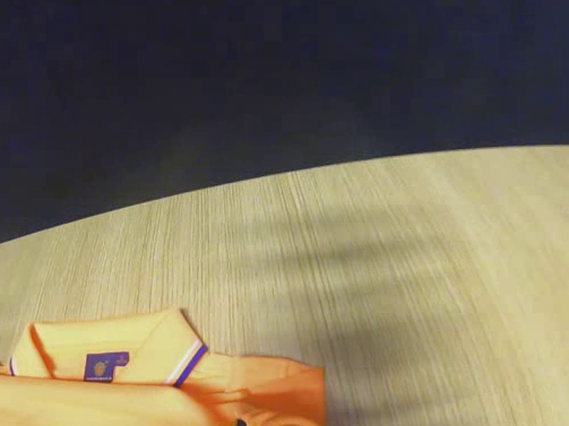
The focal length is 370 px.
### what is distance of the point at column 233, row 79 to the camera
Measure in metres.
The camera is 0.261m from the point at column 233, row 79.

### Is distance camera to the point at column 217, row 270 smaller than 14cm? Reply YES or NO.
NO

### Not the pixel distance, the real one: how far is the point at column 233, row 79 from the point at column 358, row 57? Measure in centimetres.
Roughly 9.7cm in a straight line.

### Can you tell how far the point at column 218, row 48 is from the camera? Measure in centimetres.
Looks like 23.5cm.

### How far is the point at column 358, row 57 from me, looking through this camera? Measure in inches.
Close to 10.1in.

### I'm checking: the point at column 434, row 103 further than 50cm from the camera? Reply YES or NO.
NO

